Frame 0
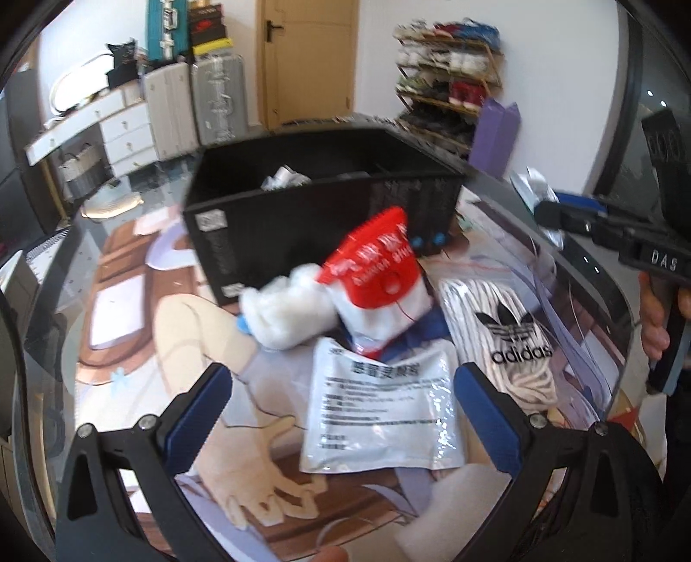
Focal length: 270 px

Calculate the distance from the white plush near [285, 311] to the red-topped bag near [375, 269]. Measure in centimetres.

5.0 centimeters

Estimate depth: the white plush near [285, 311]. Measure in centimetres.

13.0 centimeters

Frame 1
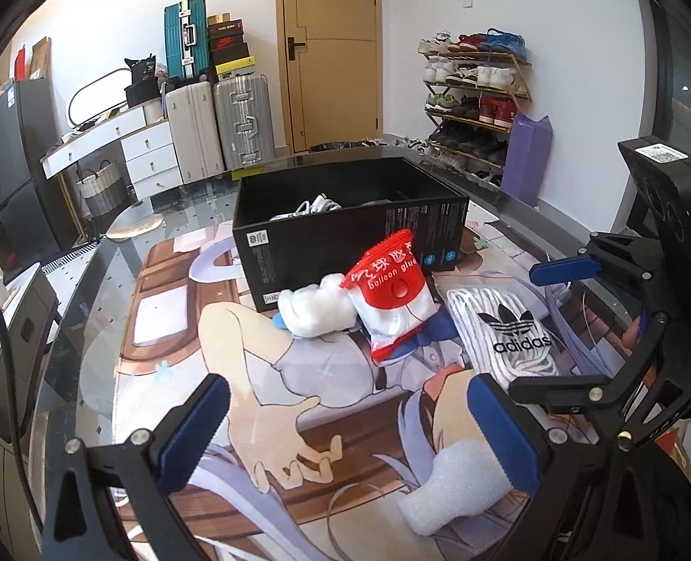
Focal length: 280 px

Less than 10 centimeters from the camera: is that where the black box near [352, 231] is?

no

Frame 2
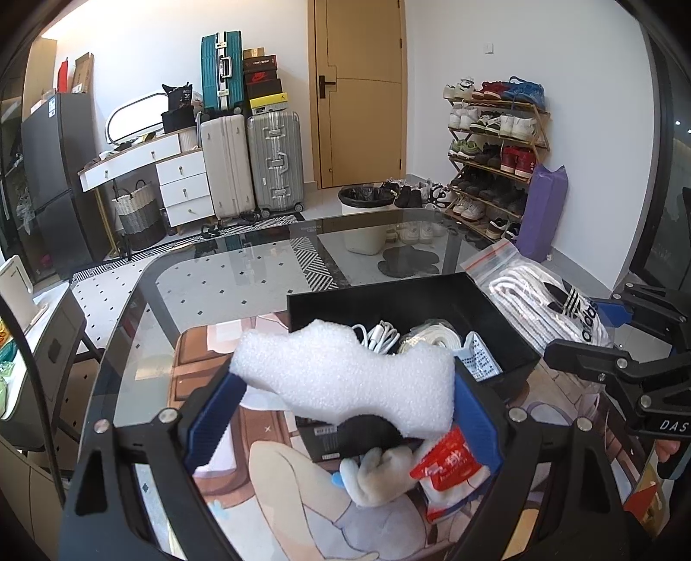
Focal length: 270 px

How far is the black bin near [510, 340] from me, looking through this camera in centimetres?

18.3 centimeters

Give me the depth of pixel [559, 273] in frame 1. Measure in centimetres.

16.9 centimeters

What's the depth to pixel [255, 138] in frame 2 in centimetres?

144.2 centimeters

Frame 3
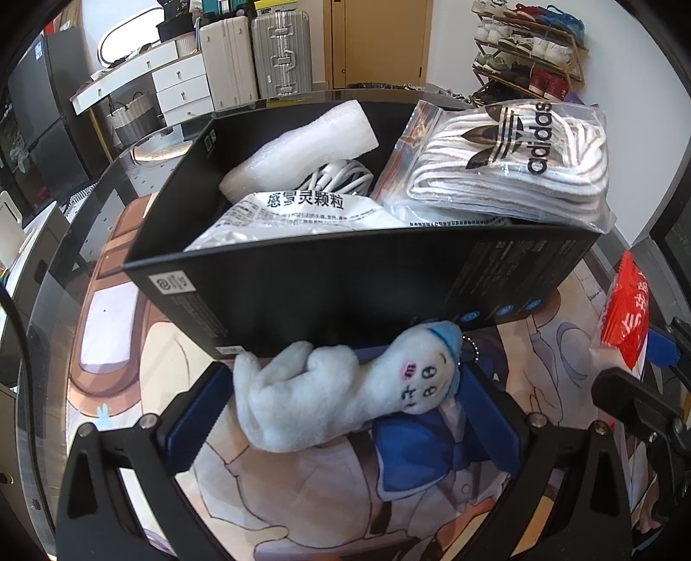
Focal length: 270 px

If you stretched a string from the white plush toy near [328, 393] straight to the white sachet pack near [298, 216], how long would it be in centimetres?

7.0 centimeters

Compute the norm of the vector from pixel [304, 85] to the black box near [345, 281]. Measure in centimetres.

180.7 centimeters

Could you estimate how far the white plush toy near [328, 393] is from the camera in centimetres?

8.2 centimeters

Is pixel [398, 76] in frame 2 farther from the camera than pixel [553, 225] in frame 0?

yes

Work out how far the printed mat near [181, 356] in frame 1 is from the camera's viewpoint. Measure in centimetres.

18.0 centimeters

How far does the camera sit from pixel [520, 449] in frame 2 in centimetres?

5.1 centimeters

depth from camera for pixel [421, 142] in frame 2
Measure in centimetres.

212.9 centimeters

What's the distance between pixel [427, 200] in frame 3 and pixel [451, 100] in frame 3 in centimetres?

48.1 centimeters

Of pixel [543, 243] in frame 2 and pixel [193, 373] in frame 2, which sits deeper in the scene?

pixel [543, 243] in frame 2

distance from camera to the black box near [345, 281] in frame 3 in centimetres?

7.6 centimeters

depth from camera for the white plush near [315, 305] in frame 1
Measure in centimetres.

17.8 centimeters

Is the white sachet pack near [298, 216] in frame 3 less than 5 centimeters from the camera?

no

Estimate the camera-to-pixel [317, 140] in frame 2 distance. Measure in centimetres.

203.3 centimeters

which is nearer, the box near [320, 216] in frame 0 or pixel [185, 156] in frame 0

the box near [320, 216] in frame 0

